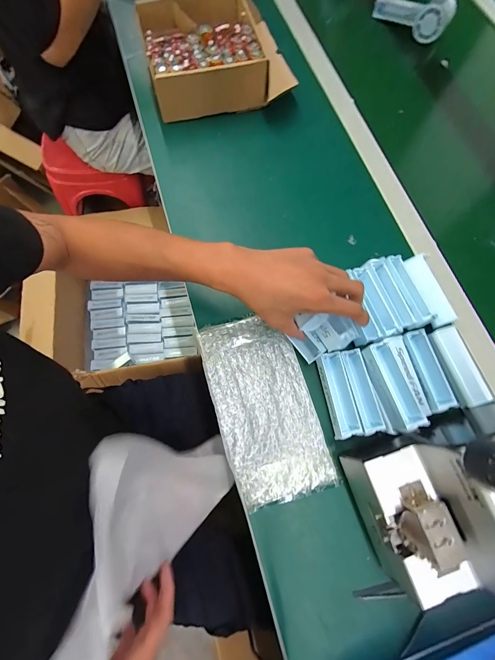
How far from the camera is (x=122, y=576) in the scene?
0.32 meters

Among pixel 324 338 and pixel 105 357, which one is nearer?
pixel 324 338

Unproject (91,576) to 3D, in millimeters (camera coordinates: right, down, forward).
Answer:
(-138, 219, 256)

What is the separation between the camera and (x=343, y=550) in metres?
0.33

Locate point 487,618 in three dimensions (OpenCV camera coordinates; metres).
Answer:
(0.242, 0.292, 0.300)

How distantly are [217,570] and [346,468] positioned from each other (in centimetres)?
40.6

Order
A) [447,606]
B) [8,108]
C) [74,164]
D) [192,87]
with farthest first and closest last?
[8,108]
[74,164]
[192,87]
[447,606]

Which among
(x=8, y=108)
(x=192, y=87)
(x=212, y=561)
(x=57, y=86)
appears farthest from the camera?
(x=8, y=108)

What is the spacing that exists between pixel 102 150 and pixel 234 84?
44.5 centimetres

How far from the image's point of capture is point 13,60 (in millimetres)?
675

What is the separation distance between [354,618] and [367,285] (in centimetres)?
38.6

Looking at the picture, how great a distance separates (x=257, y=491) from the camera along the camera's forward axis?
0.34m

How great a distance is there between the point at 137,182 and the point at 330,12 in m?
0.66

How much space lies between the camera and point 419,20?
2.024ft

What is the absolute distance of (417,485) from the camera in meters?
0.28

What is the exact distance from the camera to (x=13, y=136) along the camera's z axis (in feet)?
3.16

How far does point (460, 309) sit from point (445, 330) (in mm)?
34

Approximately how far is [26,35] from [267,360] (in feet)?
2.84

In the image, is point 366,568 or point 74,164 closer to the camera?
point 366,568

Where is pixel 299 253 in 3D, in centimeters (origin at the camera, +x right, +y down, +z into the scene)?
(5.7, -8.5, 33.1)

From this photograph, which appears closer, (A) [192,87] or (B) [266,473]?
(B) [266,473]

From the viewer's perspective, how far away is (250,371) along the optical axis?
385 mm

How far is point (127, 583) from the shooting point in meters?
0.34
